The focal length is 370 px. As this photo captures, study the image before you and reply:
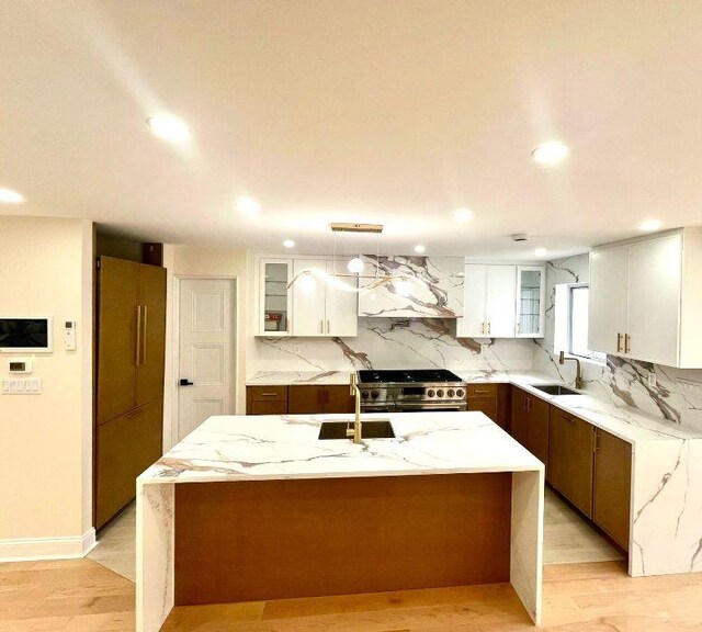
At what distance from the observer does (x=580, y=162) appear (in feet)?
4.69

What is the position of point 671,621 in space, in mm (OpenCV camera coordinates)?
(1709, 1627, 1961)

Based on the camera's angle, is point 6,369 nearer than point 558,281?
Yes

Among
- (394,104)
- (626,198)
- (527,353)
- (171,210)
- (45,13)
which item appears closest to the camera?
(45,13)

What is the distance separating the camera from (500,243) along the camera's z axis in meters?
3.25

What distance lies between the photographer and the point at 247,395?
3.81m

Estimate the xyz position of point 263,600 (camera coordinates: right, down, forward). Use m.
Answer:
(-0.48, 1.56, 2.02)

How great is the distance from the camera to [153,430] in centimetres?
335

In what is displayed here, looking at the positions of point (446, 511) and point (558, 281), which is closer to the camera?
point (446, 511)

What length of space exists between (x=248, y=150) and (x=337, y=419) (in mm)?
1761

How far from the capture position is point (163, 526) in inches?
73.6

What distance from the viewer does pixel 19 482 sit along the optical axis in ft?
8.12

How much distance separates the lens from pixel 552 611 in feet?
6.61

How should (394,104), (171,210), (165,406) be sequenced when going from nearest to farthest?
(394,104) → (171,210) → (165,406)

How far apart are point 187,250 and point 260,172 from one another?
259cm

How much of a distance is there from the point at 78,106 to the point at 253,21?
673 mm

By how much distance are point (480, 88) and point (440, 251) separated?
9.72ft

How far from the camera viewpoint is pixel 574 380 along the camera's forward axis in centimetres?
388

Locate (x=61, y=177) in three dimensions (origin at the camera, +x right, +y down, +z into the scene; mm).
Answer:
(-1320, -633, 1681)

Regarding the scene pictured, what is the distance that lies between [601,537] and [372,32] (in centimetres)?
346

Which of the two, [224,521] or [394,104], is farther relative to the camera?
[224,521]

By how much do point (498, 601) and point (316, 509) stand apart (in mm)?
1114

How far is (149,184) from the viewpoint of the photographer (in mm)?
1778
